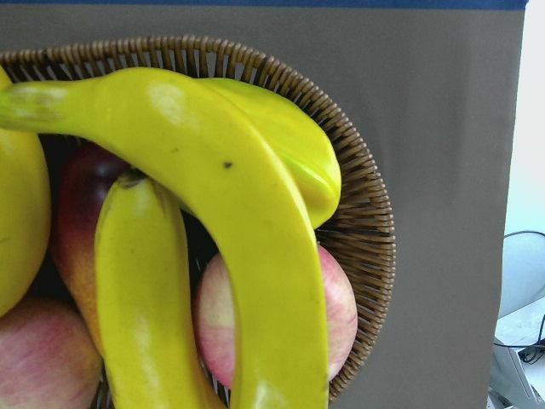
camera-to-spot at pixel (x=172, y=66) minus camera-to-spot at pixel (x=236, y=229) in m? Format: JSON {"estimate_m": 0.067}
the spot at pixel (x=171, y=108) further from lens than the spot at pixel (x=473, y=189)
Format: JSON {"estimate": false}
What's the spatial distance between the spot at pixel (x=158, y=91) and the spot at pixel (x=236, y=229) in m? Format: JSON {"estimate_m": 0.053}
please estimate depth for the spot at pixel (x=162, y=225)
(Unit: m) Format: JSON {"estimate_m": 0.150}
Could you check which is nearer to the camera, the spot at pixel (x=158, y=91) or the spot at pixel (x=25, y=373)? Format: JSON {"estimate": "spot at pixel (x=158, y=91)"}
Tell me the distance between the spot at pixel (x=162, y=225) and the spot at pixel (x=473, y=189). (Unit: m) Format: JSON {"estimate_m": 0.201}
